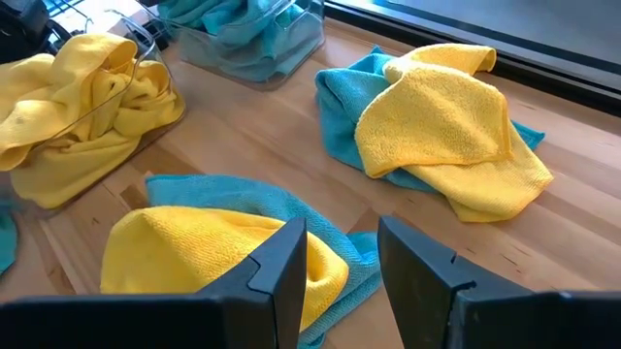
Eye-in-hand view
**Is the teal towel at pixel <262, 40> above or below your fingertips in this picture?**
above

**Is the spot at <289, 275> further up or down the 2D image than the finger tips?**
down

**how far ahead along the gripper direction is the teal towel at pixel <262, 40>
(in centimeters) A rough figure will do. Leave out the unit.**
36

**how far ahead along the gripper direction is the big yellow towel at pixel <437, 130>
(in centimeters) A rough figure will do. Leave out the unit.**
19

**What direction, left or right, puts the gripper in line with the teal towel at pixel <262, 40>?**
left

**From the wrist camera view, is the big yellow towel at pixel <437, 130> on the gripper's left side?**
no

